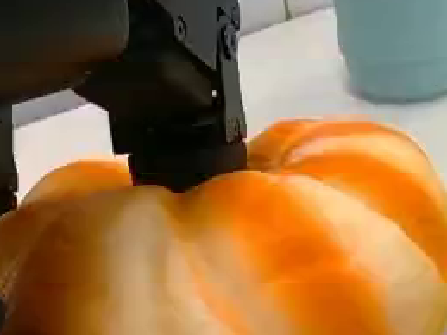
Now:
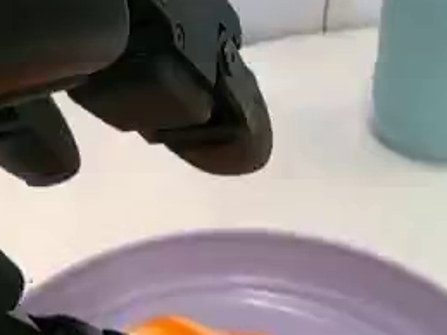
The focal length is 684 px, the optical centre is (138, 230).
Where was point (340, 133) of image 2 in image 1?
[318, 98]
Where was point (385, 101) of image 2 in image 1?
[353, 51]
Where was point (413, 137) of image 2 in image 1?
[389, 80]
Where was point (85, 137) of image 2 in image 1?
[64, 155]
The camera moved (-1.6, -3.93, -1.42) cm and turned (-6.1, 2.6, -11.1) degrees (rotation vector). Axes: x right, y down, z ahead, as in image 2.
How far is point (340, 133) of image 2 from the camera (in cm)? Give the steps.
In image 1: (318, 98)
Lens distortion: small
Corrected for the turn = (318, 98) rotated by (6.1, -2.6, 11.1) degrees = (318, 58)
Disparity in y = 58 - 133 = -75 px
Pixels from centre = 58 - 230 = -172 px
Depth = (focal length · move down - pixels from centre · move ahead) / disparity = (684 · (-3.93) - (-172) · (-1.42)) / (-75) = (-2688.12 - 244.24) / (-75) = -2932.36 / (-75) = 39.1 cm
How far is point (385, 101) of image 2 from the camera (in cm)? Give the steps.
In image 1: (353, 51)
Lens distortion: small
Corrected for the turn = (353, 51) rotated by (6.1, -2.6, 11.1) degrees = (363, 18)
Disparity in y = 18 - 101 = -83 px
Pixels from centre = 18 - 230 = -212 px
Depth = (focal length · move down - pixels from centre · move ahead) / disparity = (684 · (-3.93) - (-212) · (-1.42)) / (-83) = (-2688.12 - 301.04) / (-83) = -2989.16 / (-83) = 36.0 cm
